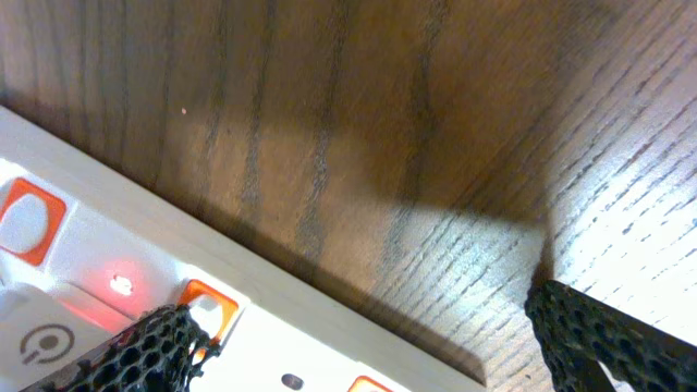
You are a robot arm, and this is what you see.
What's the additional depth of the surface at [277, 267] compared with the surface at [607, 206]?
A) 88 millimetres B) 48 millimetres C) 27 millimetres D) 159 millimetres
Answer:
C) 27 millimetres
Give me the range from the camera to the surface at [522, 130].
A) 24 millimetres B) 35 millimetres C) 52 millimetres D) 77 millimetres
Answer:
D) 77 millimetres
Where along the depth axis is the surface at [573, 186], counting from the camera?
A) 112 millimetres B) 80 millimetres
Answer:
B) 80 millimetres
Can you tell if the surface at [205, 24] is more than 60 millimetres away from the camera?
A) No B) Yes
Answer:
B) Yes
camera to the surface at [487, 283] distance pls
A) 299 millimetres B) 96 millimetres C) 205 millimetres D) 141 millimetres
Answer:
B) 96 millimetres
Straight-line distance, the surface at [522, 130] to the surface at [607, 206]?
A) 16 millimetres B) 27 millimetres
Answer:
B) 27 millimetres
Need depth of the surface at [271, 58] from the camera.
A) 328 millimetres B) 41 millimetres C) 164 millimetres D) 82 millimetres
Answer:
D) 82 millimetres
